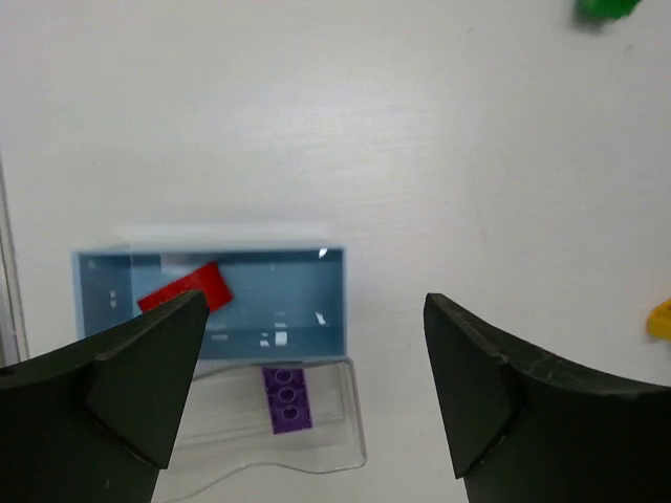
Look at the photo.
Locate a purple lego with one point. (x=286, y=397)
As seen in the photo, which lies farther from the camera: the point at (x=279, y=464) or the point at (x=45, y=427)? point at (x=279, y=464)
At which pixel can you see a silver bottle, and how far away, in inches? not found
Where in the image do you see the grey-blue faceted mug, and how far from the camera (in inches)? not found
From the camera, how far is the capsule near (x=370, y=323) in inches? not in frame
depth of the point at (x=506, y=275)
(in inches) 13.5
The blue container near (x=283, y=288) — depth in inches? 12.8
